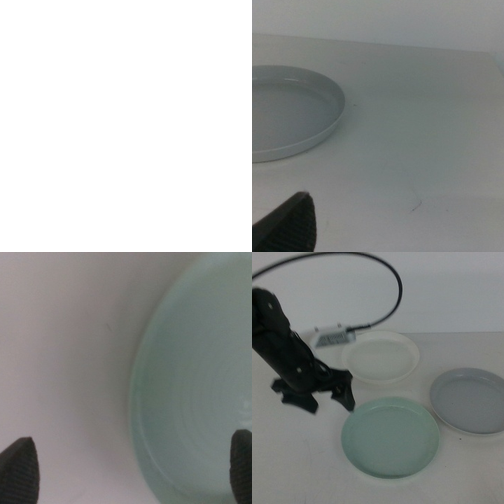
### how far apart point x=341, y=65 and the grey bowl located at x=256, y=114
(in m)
0.175

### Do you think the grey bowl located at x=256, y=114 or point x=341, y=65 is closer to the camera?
grey bowl located at x=256, y=114

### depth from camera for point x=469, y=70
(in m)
0.552

